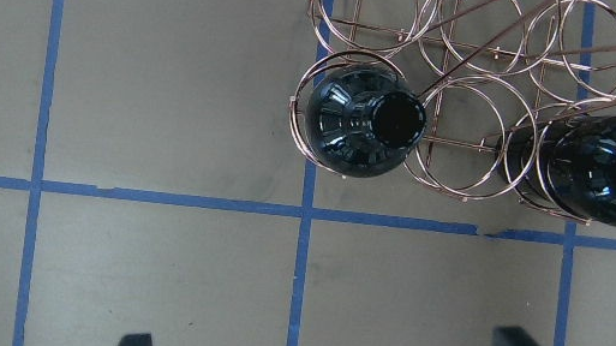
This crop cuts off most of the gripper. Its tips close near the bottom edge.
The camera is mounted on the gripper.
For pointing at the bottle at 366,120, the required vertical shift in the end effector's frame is up.
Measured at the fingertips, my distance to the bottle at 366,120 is 115 mm.
